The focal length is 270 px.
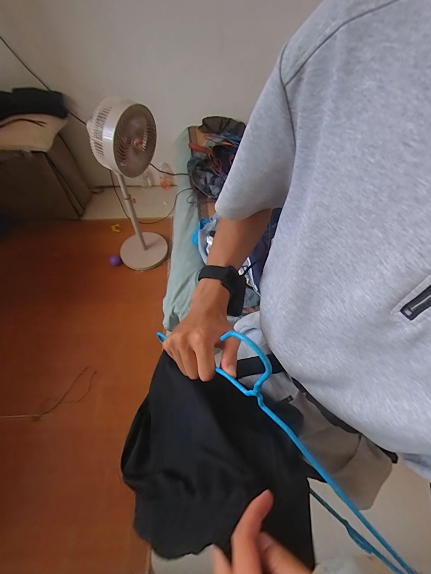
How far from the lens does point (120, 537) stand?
3.435ft

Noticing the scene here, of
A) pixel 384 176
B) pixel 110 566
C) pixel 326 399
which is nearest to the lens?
pixel 384 176

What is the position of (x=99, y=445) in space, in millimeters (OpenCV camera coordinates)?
(-532, 728, 1247)

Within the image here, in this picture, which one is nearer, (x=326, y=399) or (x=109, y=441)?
(x=326, y=399)

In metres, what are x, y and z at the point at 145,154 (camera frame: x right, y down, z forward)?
(-0.323, -0.614, 1.260)

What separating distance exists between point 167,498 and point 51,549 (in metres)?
1.146

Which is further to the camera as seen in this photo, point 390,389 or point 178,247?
point 178,247

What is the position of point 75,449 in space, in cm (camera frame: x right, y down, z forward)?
(-63.2, 73.5, 122.7)

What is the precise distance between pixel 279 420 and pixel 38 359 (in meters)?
1.541

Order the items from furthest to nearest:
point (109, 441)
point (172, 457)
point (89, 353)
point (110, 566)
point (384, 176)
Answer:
1. point (89, 353)
2. point (109, 441)
3. point (110, 566)
4. point (172, 457)
5. point (384, 176)

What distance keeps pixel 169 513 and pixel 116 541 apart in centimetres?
104.5

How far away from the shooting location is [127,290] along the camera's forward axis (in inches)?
67.94

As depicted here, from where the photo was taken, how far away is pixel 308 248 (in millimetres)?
279

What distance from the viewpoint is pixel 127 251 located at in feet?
5.817

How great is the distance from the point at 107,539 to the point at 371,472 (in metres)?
1.153

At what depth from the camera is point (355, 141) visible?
0.210m

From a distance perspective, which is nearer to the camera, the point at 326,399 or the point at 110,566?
the point at 326,399

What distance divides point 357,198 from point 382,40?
0.100 metres

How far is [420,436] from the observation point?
0.239m

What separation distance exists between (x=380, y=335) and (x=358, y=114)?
18.4 centimetres

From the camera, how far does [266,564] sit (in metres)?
0.200

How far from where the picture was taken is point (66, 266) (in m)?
1.670

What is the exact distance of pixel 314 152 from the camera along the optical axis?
0.885 ft
